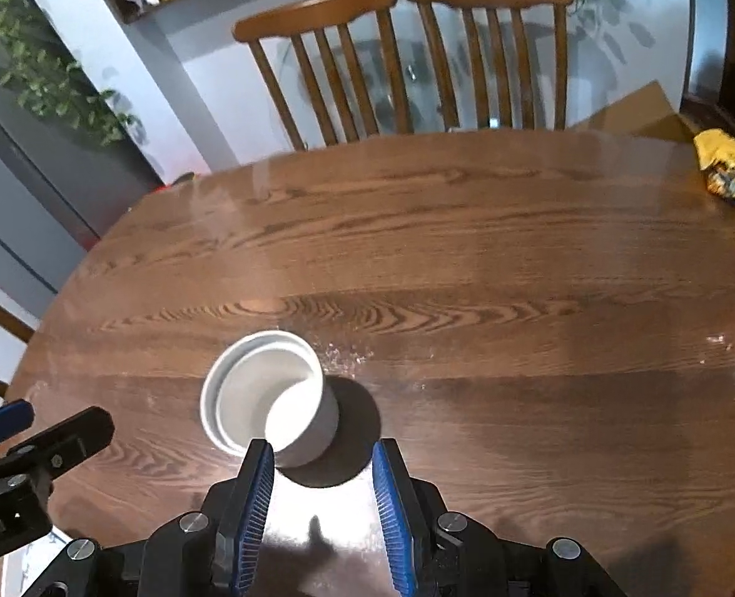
For this image, determine the depth of the spot at pixel 431,473. Measure in centimetres. about 23.1 cm
For this image, determine the depth of the spot at pixel 264,265. Measure in centimetres. about 38.0 cm
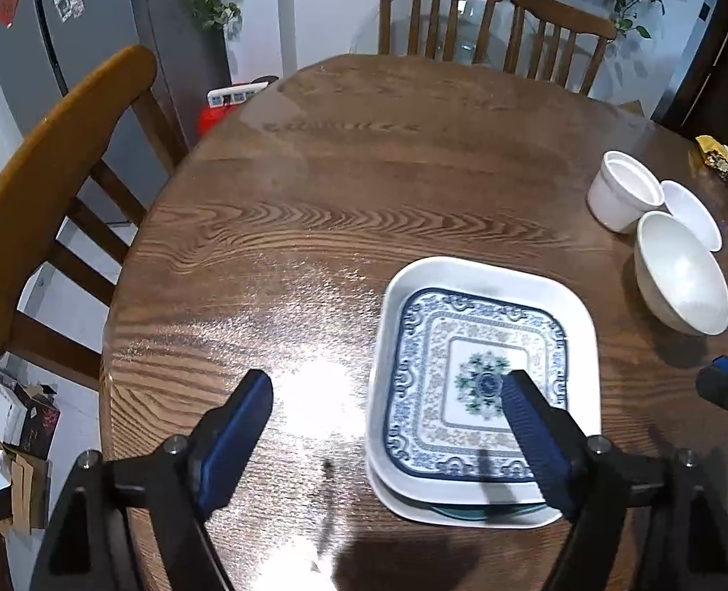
For this image, determine the depth of the spot at pixel 482,476. Measure in centimetres. about 17.2 cm
For this image, determine the depth of the spot at pixel 401,492. Measure in centimetres. about 15.5 cm
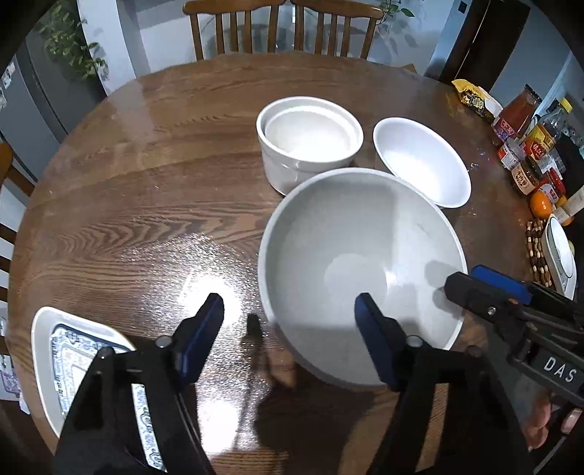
For this image, determine the depth of the spot at pixel 349,282. Measure in centimetres. about 16.9 cm
For this image, determine the depth of the spot at pixel 221,91. Measure in centimetres. about 27.6 cm
